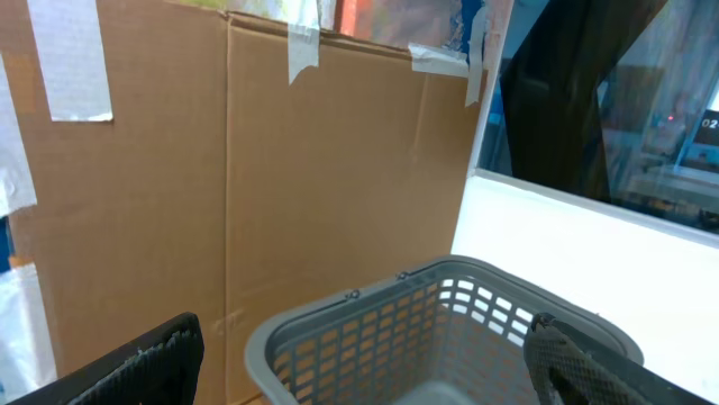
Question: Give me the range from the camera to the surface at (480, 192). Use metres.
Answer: 0.890 metres

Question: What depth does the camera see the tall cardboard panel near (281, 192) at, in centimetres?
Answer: 53.3 centimetres

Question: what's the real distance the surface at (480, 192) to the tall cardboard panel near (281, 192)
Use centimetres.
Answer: 54.1 centimetres

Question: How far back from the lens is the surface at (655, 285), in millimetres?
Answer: 664 millimetres

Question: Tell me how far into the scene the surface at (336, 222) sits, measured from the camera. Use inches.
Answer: 24.7 inches

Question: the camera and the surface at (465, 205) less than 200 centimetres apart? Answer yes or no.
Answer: yes

